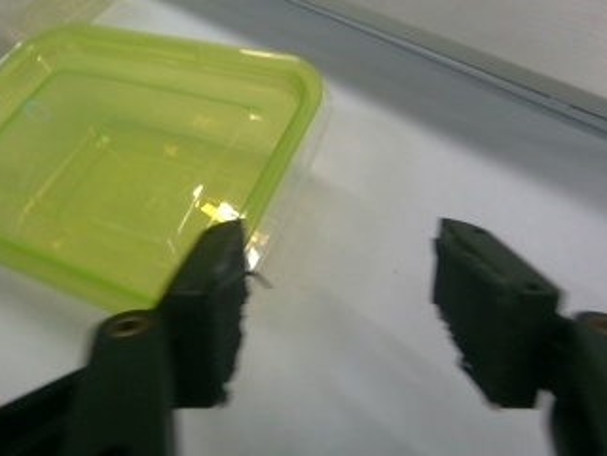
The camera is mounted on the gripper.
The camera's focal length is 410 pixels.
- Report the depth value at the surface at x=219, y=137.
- 200 millimetres
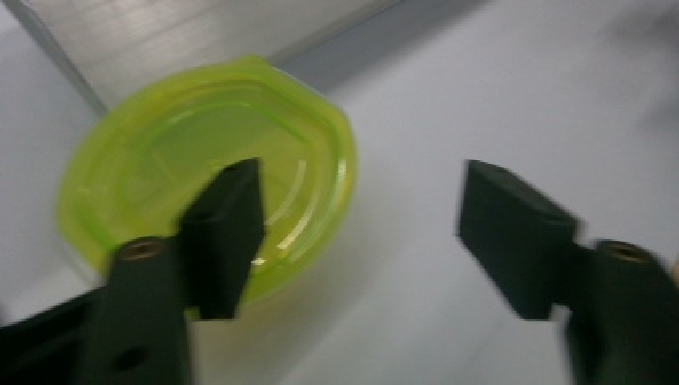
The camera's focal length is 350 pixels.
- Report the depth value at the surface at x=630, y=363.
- 49 millimetres
